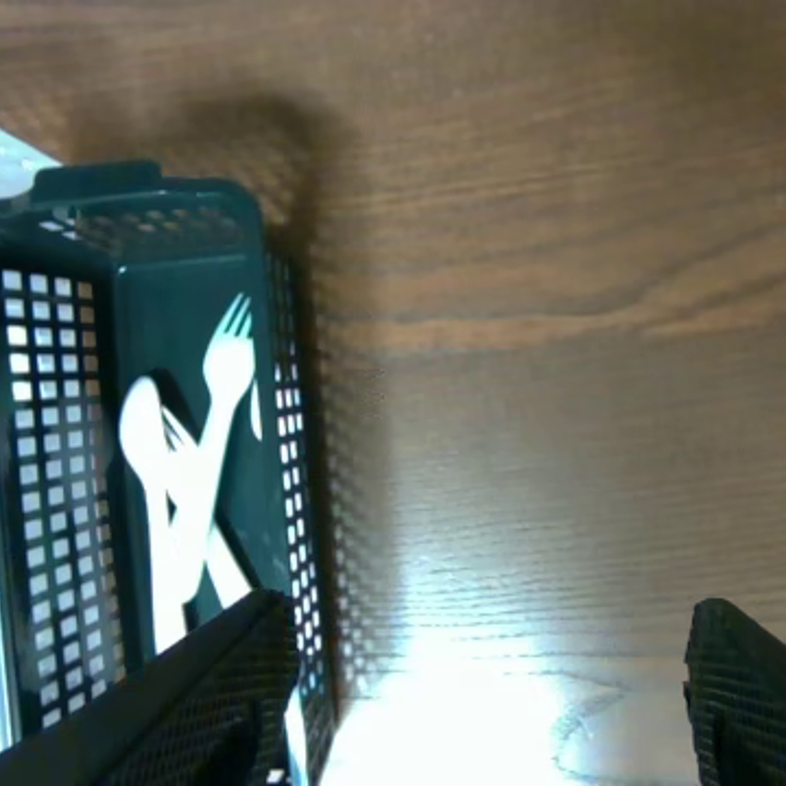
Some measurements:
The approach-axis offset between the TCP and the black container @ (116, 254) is 27.6cm.
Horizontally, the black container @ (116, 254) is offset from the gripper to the left.
